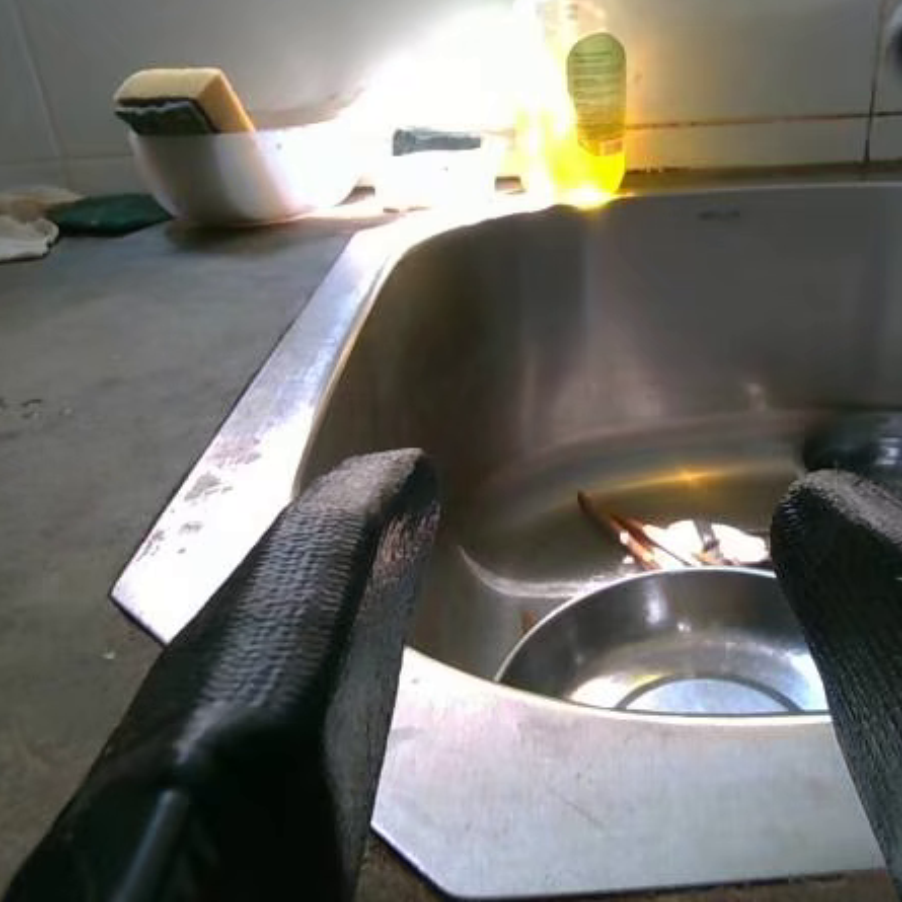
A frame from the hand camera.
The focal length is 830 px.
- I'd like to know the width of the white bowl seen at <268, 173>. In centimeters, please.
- 5.2 cm.
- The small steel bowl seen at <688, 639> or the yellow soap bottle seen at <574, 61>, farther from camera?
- The yellow soap bottle.
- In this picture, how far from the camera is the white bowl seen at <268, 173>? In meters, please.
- 0.481 m.
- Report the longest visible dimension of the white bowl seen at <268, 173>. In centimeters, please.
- 13.6 cm.
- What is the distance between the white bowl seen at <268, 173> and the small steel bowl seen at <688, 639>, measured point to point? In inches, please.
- 13.9 in.
